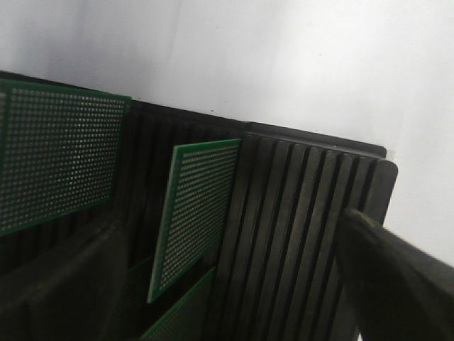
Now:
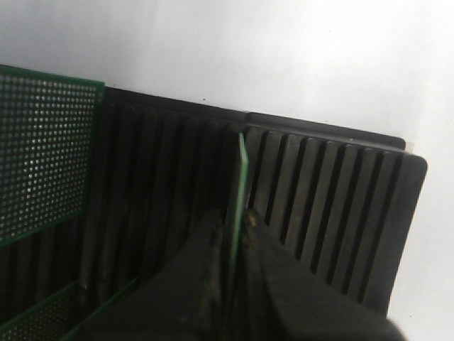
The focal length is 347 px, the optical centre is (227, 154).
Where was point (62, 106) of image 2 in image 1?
[97, 115]
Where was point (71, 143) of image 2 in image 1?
[103, 144]
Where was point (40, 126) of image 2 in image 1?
[82, 130]
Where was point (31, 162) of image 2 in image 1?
[74, 157]
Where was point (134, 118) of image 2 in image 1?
[153, 125]
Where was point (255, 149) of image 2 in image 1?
[250, 153]
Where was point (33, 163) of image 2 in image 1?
[75, 157]
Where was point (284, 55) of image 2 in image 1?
[280, 74]
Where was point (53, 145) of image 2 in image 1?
[90, 145]
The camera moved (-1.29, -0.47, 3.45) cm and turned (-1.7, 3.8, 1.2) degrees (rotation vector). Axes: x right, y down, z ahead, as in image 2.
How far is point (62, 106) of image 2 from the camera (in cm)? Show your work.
In image 1: (97, 115)
Lens distortion: small
Corrected for the turn = (97, 115) rotated by (1.7, -3.8, -1.2) degrees = (69, 106)
Disparity in x = 69 - 62 = 7 px, too small to triangulate
Depth by eye: about 13.2 cm
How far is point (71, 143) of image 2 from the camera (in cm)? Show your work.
In image 1: (103, 144)
Lens distortion: small
Corrected for the turn = (103, 144) rotated by (1.7, -3.8, -1.2) degrees = (76, 136)
Disparity in y = 136 - 143 = -7 px, too small to triangulate
Depth by eye: about 14.2 cm
